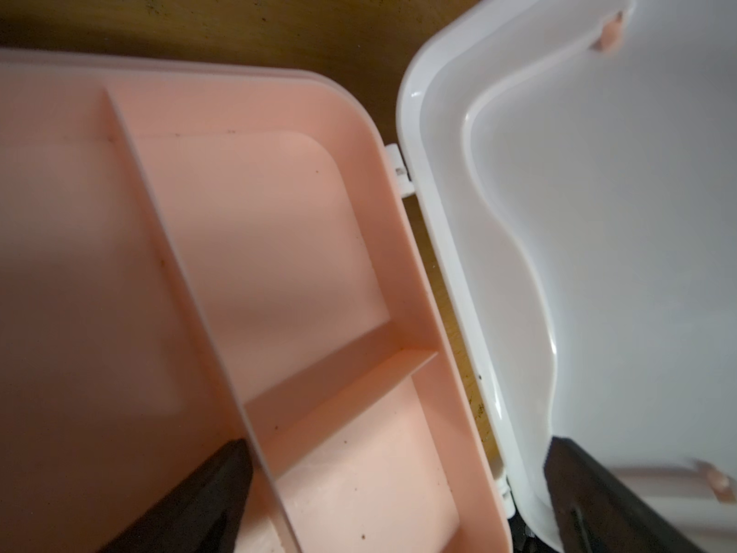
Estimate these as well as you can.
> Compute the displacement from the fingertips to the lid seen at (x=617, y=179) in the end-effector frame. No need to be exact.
3 in to the right, 3 in up and 2 in forward to get there.
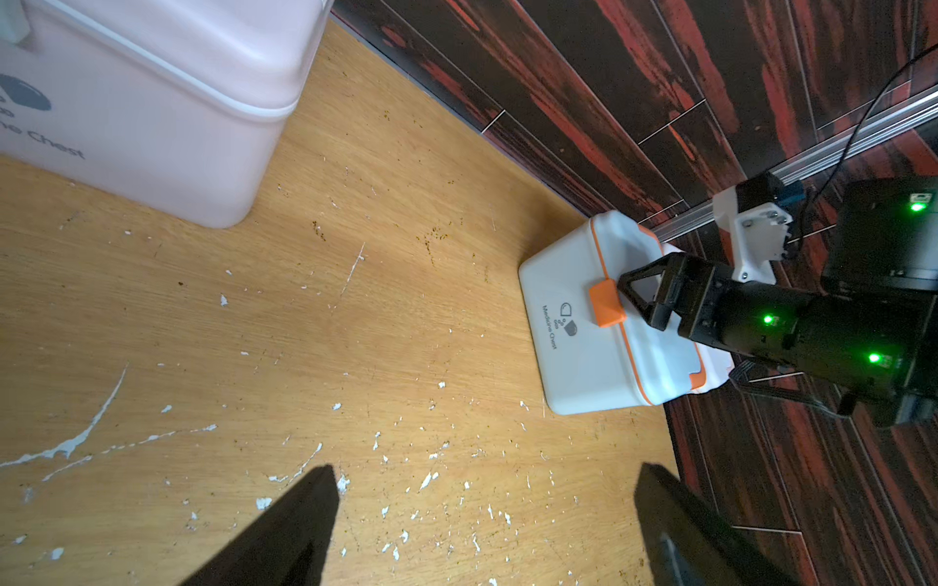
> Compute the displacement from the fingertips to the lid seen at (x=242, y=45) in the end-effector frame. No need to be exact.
4 in to the left, 4 in up and 4 in forward to get there.
